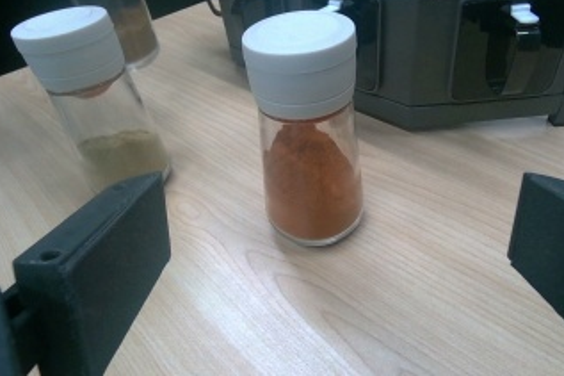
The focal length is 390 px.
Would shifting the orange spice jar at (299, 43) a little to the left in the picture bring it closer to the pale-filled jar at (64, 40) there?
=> yes
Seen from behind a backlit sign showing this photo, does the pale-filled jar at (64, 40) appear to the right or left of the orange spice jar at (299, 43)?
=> right
